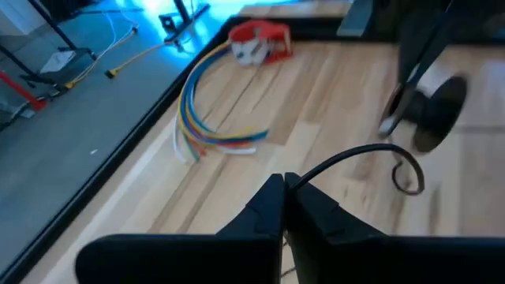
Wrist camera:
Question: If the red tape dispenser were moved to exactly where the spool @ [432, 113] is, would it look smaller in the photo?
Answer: No

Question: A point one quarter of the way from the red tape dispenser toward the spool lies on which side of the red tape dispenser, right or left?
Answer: Right

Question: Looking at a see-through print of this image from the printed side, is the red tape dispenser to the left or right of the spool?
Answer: Left

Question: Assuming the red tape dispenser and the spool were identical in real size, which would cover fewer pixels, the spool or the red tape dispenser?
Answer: The red tape dispenser

